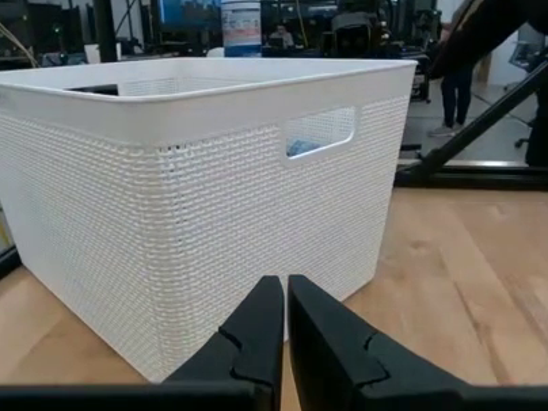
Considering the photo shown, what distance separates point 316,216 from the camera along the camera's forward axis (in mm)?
345

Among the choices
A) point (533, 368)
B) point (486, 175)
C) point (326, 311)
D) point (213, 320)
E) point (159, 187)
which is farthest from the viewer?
point (486, 175)

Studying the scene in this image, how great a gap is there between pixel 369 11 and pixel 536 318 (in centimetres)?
42.3

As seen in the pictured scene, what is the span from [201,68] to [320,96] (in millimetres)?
345

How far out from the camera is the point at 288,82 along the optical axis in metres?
0.269

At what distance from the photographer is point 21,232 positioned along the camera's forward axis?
1.472 feet

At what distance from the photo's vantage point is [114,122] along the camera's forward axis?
0.734 ft

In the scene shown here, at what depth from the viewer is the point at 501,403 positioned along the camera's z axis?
36 millimetres

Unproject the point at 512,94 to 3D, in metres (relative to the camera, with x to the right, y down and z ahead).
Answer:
(0.362, -0.169, 0.700)

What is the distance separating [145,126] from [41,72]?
36.5 cm

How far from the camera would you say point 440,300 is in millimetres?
438

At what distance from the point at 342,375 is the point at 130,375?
0.318 m

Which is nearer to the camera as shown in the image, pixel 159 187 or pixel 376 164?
pixel 159 187

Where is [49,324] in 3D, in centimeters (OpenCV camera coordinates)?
(-21.2, 11.3, 39.5)

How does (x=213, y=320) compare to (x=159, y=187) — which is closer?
(x=159, y=187)

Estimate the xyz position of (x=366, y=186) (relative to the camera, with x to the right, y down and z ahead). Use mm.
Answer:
(80, -16, 393)

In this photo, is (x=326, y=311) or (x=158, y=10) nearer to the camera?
(x=326, y=311)

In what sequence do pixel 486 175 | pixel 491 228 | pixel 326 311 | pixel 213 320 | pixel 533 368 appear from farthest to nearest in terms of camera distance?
pixel 486 175 → pixel 491 228 → pixel 533 368 → pixel 213 320 → pixel 326 311

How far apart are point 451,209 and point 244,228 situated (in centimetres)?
46.5

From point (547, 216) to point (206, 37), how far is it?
1065mm

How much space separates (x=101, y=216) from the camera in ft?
0.921

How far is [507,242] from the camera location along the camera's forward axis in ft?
1.828

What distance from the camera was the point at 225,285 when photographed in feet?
0.943
